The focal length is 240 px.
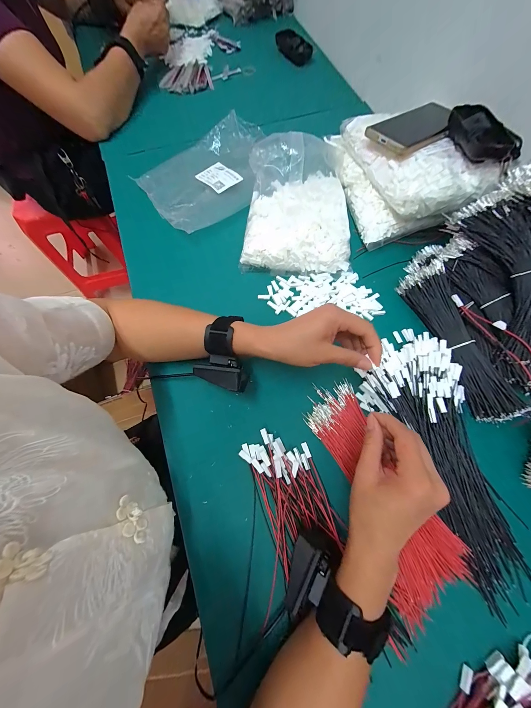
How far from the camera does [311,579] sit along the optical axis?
239 mm

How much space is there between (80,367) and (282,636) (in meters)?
0.354

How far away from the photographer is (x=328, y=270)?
0.399 meters

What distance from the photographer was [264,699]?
8.74 inches

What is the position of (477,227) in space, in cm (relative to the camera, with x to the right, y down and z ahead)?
(29.2, -17.4, 33.3)

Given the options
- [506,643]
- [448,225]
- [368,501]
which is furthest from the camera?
[448,225]

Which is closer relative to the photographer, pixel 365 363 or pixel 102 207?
pixel 365 363

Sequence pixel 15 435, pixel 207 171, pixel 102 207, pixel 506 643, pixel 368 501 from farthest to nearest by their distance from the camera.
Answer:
pixel 102 207
pixel 207 171
pixel 506 643
pixel 368 501
pixel 15 435

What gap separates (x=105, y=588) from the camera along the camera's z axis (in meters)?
0.184

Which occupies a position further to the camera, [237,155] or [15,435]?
[237,155]

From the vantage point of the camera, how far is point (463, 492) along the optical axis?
0.297m

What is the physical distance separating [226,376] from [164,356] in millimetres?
96

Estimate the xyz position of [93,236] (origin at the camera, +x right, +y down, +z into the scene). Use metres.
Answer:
(-0.889, -0.610, 1.252)

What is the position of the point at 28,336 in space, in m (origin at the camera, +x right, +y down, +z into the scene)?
(-0.192, -0.014, 0.195)

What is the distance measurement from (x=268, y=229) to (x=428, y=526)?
44.9cm

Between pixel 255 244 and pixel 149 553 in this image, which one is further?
pixel 255 244

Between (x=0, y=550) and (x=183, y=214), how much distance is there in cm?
45.5

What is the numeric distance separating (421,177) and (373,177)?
7.2cm

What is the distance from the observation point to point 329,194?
416 mm

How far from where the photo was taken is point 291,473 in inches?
11.72

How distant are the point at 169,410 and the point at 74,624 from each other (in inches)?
8.58

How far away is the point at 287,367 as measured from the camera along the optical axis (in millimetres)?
359

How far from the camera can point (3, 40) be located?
1.295 feet
